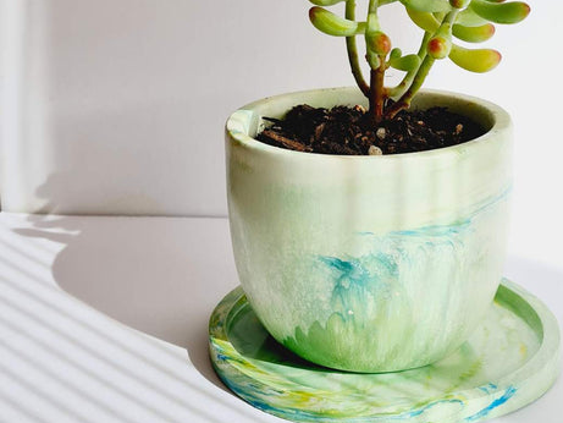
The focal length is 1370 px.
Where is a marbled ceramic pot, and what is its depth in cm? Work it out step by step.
Pixel: (370, 237)
Edges: (231, 230), (504, 245)
Size in the image = sqrt((504 - 231)^2 + (245 - 230)^2) = 273 px
Physical size: about 8.3 cm
Depth = focal length * physical size / size in the image = 1370 * 8.3 / 273 = 41.7 cm
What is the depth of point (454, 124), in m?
0.464
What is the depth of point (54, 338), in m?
0.475
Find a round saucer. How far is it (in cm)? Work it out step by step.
Pixel: (404, 394)
Edges: (221, 377), (558, 364)
Size in the image = sqrt((558 - 221)^2 + (377 - 364)^2) = 337 px
Physical size: about 10.7 cm
Depth = focal length * physical size / size in the image = 1370 * 10.7 / 337 = 43.5 cm
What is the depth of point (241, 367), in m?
0.439
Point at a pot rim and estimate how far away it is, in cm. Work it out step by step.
Pixel: (250, 142)
Edges: (226, 127), (509, 122)
Size in the image = sqrt((509 - 226)^2 + (127 - 122)^2) = 283 px
Physical size: about 9.2 cm
Depth = focal length * physical size / size in the image = 1370 * 9.2 / 283 = 44.5 cm
